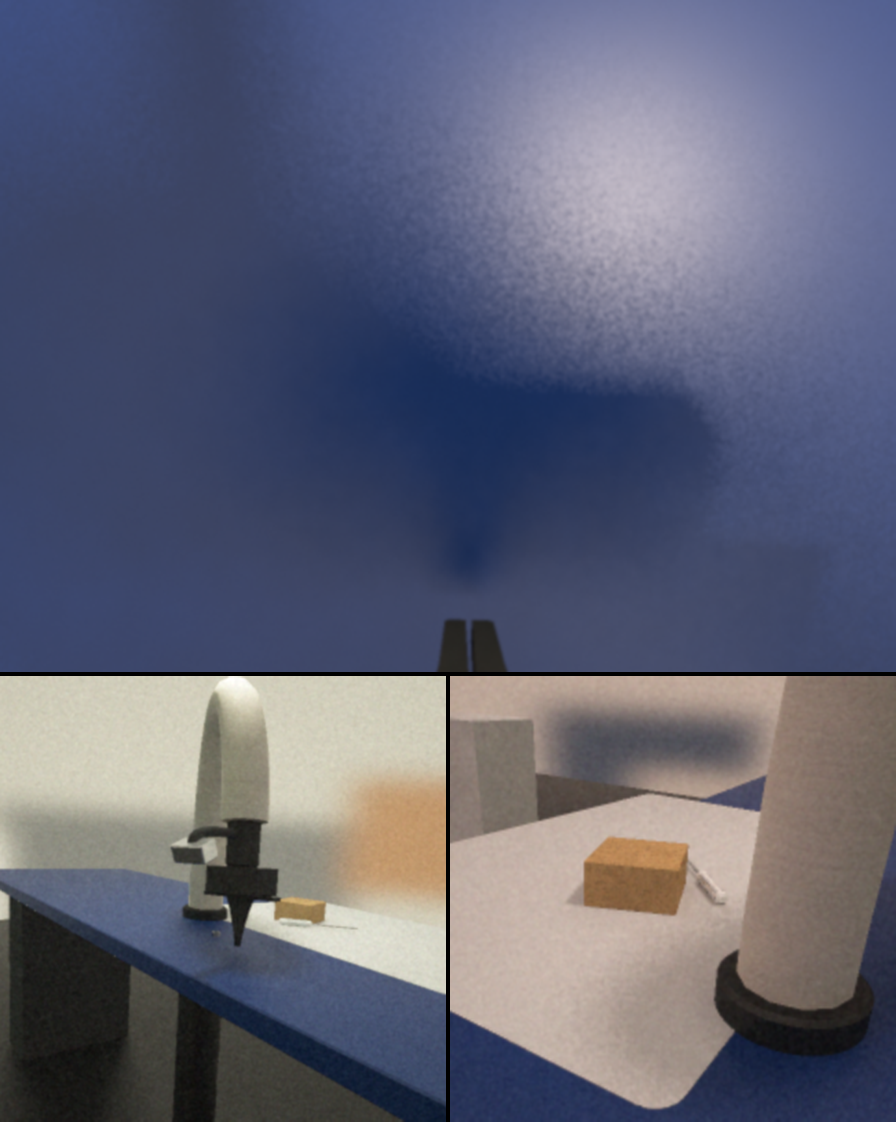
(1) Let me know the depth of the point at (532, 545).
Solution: 6.0 inches.
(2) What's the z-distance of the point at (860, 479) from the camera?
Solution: 5.8 inches.
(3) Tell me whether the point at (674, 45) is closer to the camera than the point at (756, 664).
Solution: Yes.
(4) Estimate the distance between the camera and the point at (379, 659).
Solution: 6.3 inches.
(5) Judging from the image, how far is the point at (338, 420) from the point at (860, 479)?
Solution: 3.3 inches.
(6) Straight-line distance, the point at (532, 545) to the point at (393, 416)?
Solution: 1.3 inches.
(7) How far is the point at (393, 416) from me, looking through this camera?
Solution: 5.7 inches.
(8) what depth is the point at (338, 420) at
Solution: 5.7 inches.
